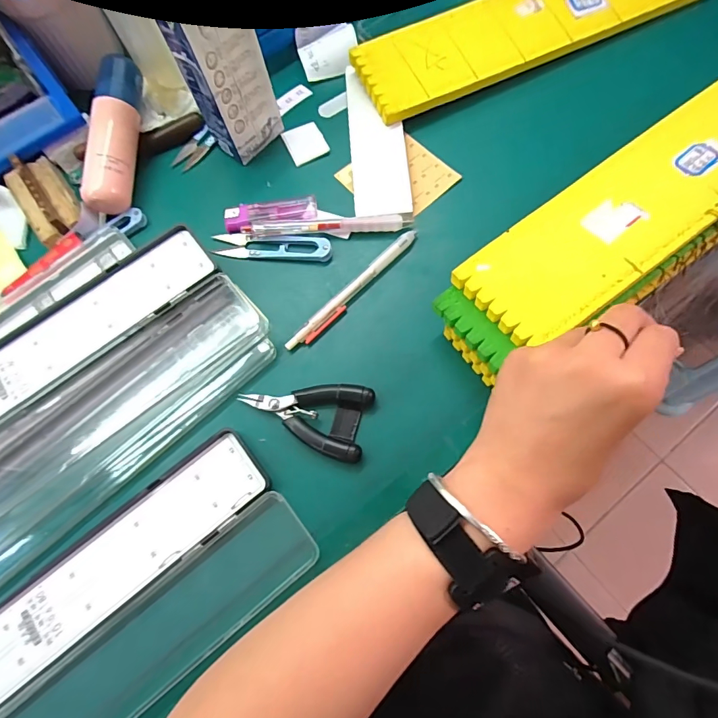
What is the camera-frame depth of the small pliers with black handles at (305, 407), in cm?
30.7
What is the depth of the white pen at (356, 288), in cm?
34.1
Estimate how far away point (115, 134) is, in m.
0.356
